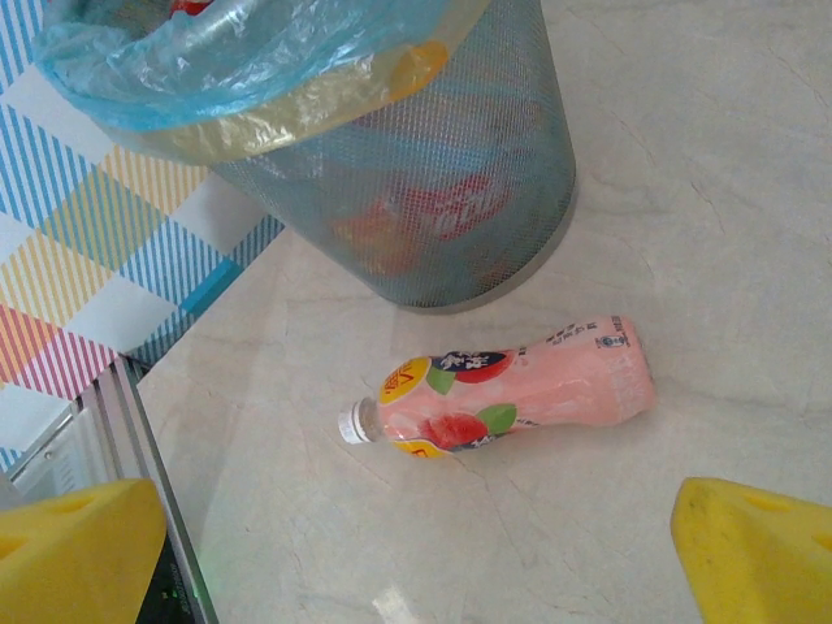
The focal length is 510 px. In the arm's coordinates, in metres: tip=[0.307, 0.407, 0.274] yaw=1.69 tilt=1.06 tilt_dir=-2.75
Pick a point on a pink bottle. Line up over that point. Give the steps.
Pink bottle: at (440, 406)
Going straight down, the gripper lands at: (609, 579)
Error right in the picture ~ -0.074 m
Error up in the picture ~ 0.096 m
Picture right, in the arm's axes = (cos(yaw), sin(yaw)) = (cos(1.69), sin(1.69)) = (-0.119, 0.993)
Picture up, in the arm's axes = (-sin(yaw), cos(yaw)) = (-0.993, -0.119)
Move = error right * picture right + error up * picture up = -0.074 * (-0.119, 0.993) + 0.096 * (-0.993, -0.119) = (-0.087, -0.085) m
Target = tip + move = (0.307, 0.407) + (-0.087, -0.085) = (0.220, 0.322) m
Length of the move = sqrt((-0.087)**2 + (-0.085)**2) = 0.122 m
Lined up to begin with (within 0.02 m)? 0.122 >= 0.02, so no
